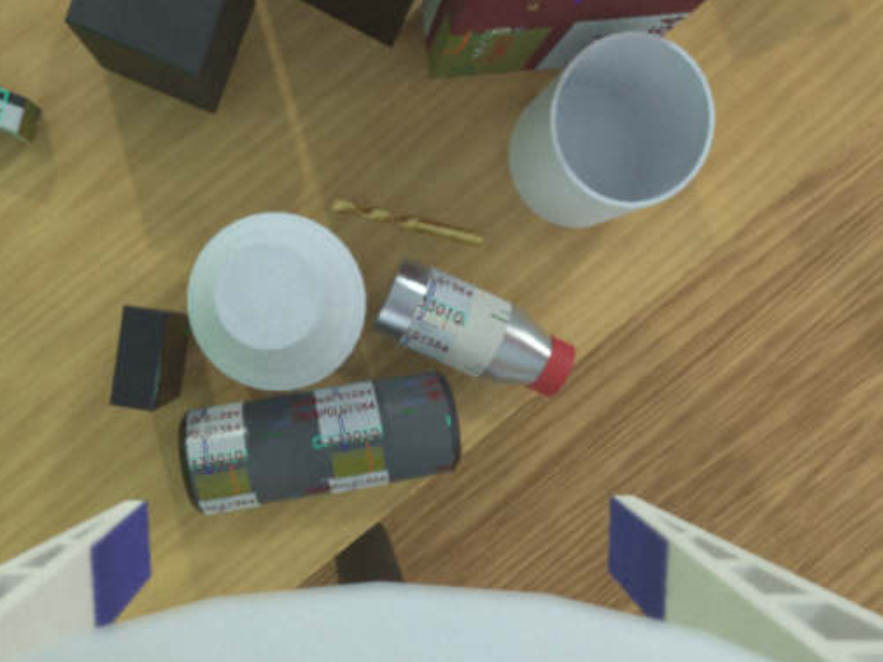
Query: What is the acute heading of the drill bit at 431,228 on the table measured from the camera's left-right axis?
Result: Roughly 13°
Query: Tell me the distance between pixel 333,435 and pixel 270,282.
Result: Roughly 14.8 cm
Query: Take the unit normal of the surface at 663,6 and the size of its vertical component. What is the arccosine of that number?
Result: Roughly 90°
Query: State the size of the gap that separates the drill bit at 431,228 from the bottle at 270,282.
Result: Roughly 2.4 cm
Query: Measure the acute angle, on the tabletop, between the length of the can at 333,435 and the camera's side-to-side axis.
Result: Roughly 9°
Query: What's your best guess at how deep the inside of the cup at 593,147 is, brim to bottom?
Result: Roughly 6.6 cm
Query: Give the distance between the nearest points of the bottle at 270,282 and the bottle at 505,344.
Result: Roughly 1.1 cm
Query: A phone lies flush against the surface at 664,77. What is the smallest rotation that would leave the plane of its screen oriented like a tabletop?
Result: Roughly 90°
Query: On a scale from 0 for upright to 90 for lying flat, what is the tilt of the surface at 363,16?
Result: Roughly 0°
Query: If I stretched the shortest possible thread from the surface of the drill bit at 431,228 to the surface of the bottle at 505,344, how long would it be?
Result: Roughly 1.9 cm
